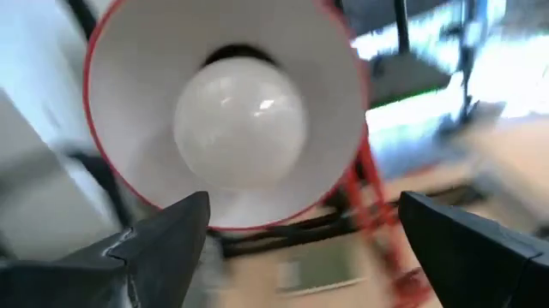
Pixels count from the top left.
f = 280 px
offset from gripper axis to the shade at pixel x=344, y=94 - 0.03 m right / 0.03 m up.
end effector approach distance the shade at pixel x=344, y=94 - 0.07 m.
